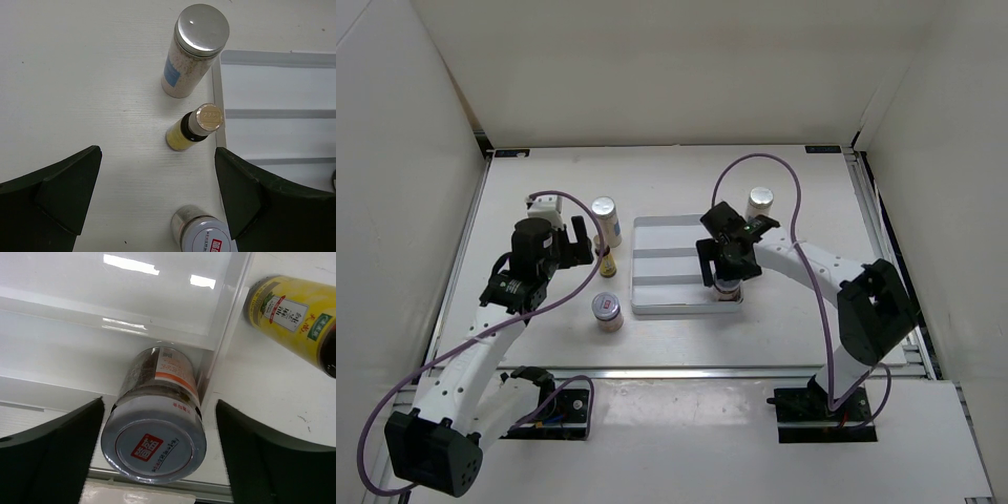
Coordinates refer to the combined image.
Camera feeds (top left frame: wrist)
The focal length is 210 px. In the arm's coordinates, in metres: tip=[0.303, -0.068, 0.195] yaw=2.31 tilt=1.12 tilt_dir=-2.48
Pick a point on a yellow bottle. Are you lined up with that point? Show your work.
Yellow bottle: at (190, 129)
Spot straight below the gripper: (143, 164)
Gap right in the image ≈ 0.042 m
Gap up in the image ≈ 0.030 m
Image right, in the arm's axes = (cos(yaw), sin(yaw)) = (cos(2.31), sin(2.31)) = (-0.674, 0.739)
Image up, in the arm's axes = (-sin(yaw), cos(yaw)) = (-0.739, -0.674)
Move = gap right × image right + gap up × image up = 0.042 × (-0.674, 0.739) + 0.030 × (-0.739, -0.674) = (-0.050, 0.011) m
Goal = tip + move = (0.303, -0.068) + (-0.050, 0.011) = (0.253, -0.057) m
Length of the move = √((-0.050)² + 0.011²) = 0.051 m
Lined up (within 0.02 m)? 0.051 ≥ 0.02, so no
